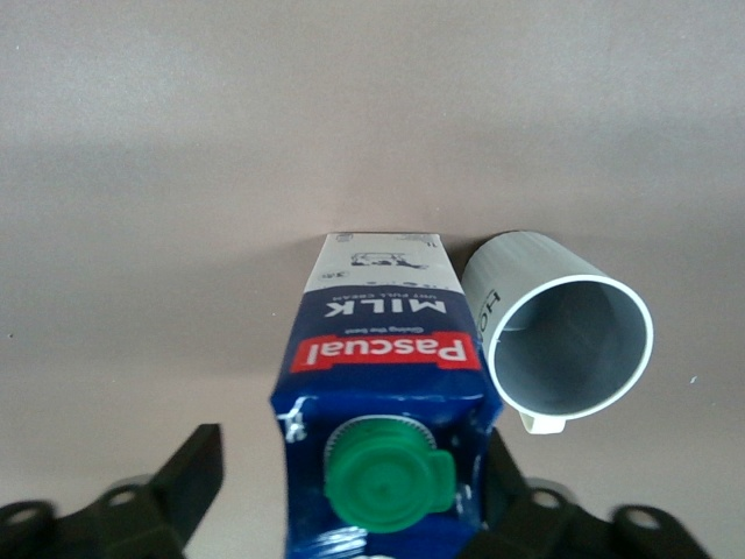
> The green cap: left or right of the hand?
right
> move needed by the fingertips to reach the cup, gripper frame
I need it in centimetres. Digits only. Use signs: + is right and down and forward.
[13.8, -1.8, 14.3]
